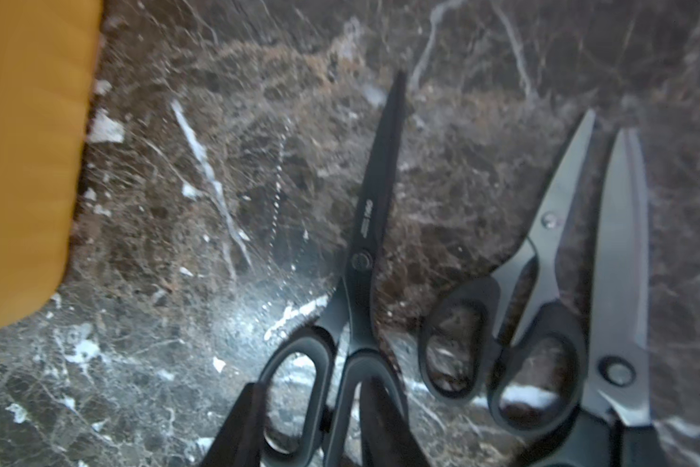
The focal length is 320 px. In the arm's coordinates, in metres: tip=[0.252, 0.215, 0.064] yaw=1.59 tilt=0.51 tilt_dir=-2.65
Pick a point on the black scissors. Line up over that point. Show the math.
Black scissors: at (314, 340)
Going straight down, the gripper lands at: (336, 336)
Error right in the image ~ -0.009 m
Error up in the image ~ -0.002 m
Image right, in the arm's axes = (cos(yaw), sin(yaw)) = (cos(1.59), sin(1.59)) = (-0.019, 1.000)
Image up, in the arm's axes = (-sin(yaw), cos(yaw)) = (-1.000, -0.019)
Move = error right * image right + error up * image up = -0.009 * (-0.019, 1.000) + (-0.002) * (-1.000, -0.019) = (0.002, -0.009) m
Goal = tip + move = (0.252, 0.215) + (0.002, -0.009) = (0.254, 0.206) m
Distance to move = sqrt(0.002**2 + (-0.009)**2) = 0.009 m
Lined up before moving (within 0.02 m)? 0.009 < 0.02, so yes
